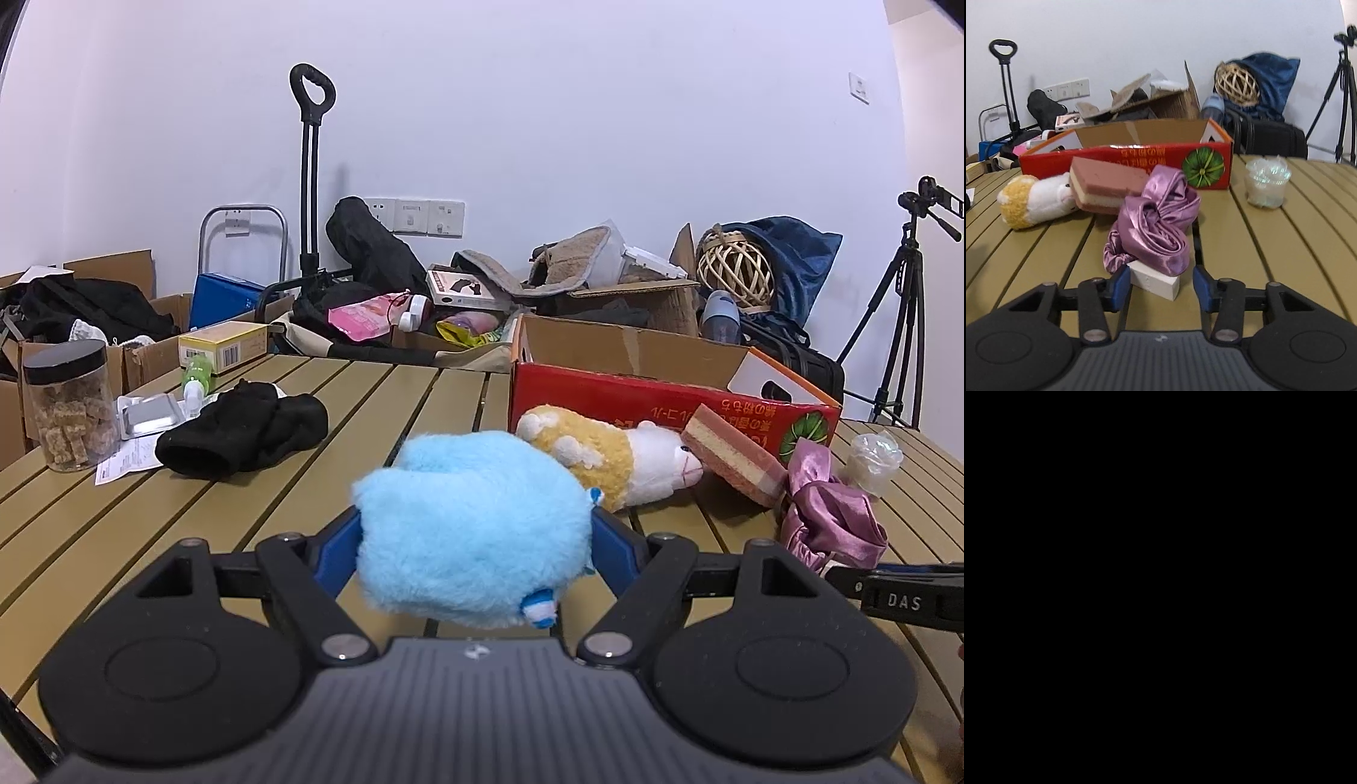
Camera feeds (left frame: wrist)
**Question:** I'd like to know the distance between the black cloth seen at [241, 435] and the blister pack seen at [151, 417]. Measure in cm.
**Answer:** 15.9 cm

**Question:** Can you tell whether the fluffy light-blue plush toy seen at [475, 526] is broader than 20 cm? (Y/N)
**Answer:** N

